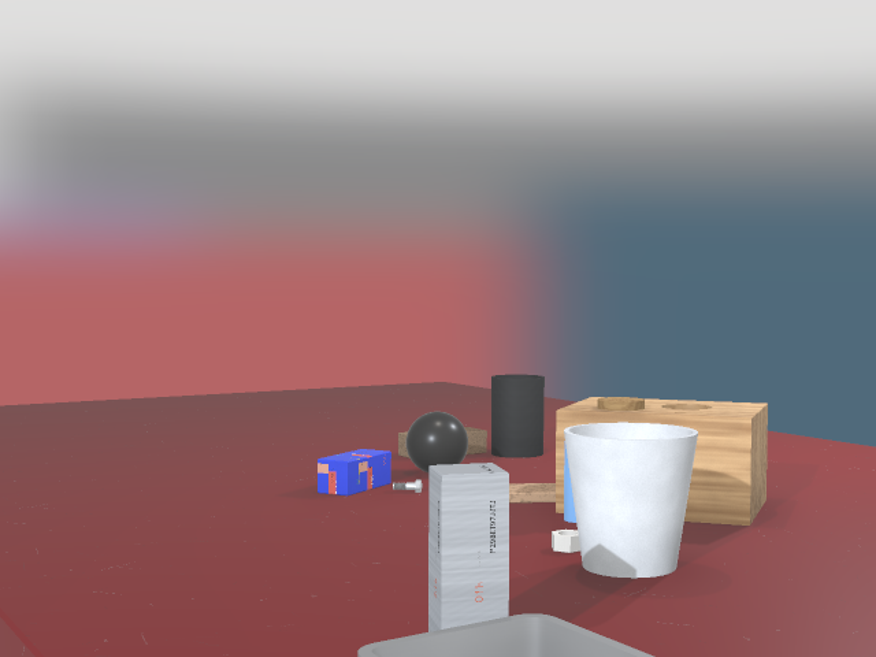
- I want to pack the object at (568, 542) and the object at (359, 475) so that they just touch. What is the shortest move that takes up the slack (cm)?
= 23
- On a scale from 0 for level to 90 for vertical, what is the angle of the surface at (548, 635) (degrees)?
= 90
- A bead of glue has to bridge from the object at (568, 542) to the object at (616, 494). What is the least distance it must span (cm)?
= 2
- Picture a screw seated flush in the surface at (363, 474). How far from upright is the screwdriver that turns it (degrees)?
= 90
